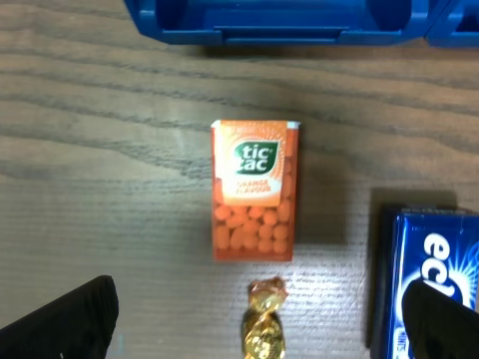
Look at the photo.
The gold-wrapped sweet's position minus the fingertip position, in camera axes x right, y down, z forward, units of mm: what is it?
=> (5, 40, 58)
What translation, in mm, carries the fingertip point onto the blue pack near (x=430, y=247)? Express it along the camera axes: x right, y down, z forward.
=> (74, -7, 39)
